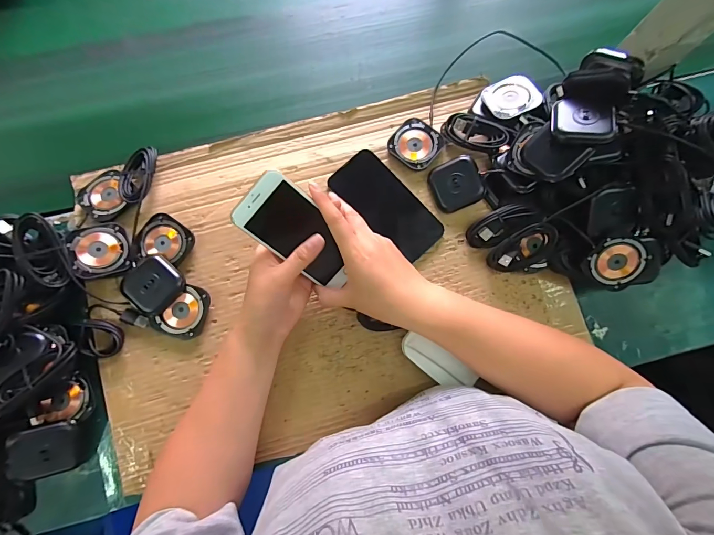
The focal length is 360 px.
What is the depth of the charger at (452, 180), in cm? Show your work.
Edge pixels: (432, 194), (480, 174)
Real span: about 6.3 cm
Span in the image = sqrt((480 - 432)^2 + (194 - 174)^2) = 52 px
Depth = focal length * real span / span in the image = 360 * 6.3 / 52 = 43.6 cm
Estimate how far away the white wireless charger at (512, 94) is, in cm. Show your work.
Edge pixels: (487, 108), (537, 86)
Real span: about 6.8 cm
Span in the image = sqrt((537 - 487)^2 + (108 - 86)^2) = 55 px
Depth = focal length * real span / span in the image = 360 * 6.8 / 55 = 44.5 cm
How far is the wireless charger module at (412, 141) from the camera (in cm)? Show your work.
Edge pixels: (396, 130), (434, 159)
Real span: about 6.0 cm
Span in the image = sqrt((434 - 396)^2 + (159 - 130)^2) = 48 px
Depth = focal length * real span / span in the image = 360 * 6.0 / 48 = 45.0 cm
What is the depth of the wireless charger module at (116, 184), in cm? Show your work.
Edge pixels: (77, 204), (157, 152)
Real span: about 11.3 cm
Span in the image = sqrt((157 - 77)^2 + (204 - 152)^2) = 95 px
Depth = focal length * real span / span in the image = 360 * 11.3 / 95 = 42.8 cm
